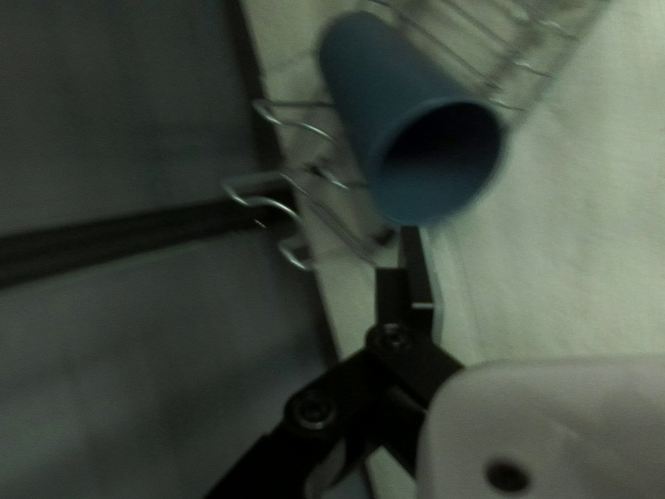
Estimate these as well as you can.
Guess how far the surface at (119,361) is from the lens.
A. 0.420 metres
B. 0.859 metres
A.

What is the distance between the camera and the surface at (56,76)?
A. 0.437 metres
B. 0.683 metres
A.

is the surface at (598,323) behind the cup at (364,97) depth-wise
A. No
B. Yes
B.

